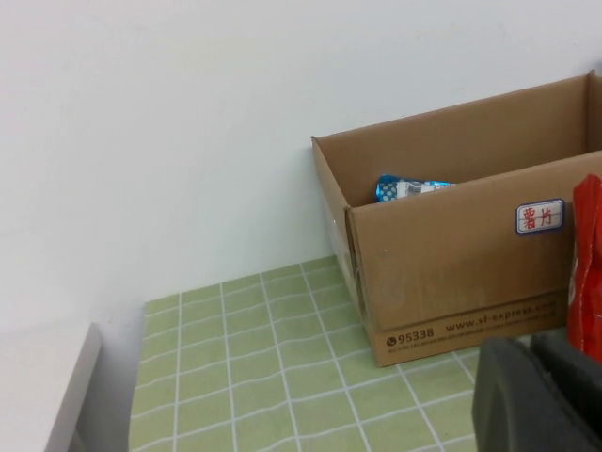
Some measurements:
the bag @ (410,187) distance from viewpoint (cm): 58.8
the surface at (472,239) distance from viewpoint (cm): 43.7
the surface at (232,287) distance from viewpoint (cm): 68.1
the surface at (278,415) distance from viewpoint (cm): 47.0
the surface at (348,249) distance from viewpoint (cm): 45.3
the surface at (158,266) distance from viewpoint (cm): 67.6
